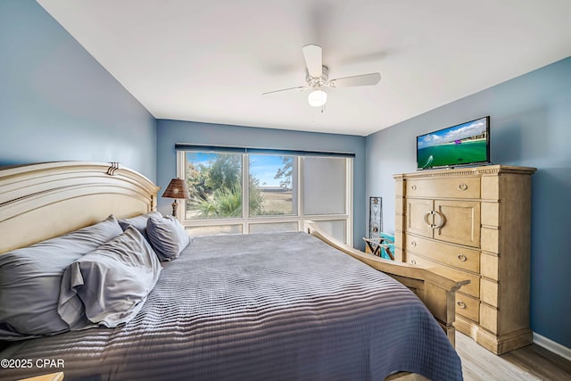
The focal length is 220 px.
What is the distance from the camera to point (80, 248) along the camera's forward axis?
3.74 feet

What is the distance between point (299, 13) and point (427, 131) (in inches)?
101

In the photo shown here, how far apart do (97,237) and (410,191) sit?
297 cm

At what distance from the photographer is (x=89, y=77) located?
172 cm

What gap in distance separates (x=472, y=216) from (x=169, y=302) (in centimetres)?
246

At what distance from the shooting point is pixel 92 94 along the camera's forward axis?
1.77 metres

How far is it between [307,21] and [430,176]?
6.46 ft

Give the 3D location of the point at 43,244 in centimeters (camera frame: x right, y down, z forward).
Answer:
(-115, 26, 104)

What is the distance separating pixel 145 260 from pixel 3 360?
0.65 m

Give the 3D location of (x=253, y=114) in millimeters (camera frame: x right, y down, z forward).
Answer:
(-447, -1071, 3107)

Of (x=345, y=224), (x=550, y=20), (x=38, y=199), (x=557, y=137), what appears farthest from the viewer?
(x=345, y=224)

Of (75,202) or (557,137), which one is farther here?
(557,137)

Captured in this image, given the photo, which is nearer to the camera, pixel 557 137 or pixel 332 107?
pixel 557 137

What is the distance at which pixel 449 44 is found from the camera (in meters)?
1.61

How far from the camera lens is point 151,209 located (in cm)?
275

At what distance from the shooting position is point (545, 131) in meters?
1.91

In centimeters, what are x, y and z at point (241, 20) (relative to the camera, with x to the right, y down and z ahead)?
(-28, -108, 140)

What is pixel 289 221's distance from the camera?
13.4 ft

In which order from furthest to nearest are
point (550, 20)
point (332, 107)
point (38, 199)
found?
point (332, 107)
point (550, 20)
point (38, 199)

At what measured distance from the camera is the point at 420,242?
98.6 inches

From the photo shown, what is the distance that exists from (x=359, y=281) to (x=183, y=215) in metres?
3.04

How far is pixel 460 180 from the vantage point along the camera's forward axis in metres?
2.09

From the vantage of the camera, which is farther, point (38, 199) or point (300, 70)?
point (300, 70)
